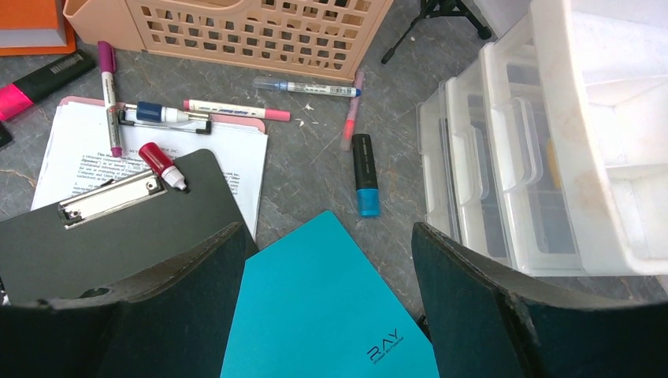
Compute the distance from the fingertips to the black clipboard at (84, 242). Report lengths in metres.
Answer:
0.306
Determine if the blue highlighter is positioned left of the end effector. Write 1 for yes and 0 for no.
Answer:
0
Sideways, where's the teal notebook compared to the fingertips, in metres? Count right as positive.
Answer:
-0.008
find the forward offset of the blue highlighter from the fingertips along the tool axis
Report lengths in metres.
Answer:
0.223
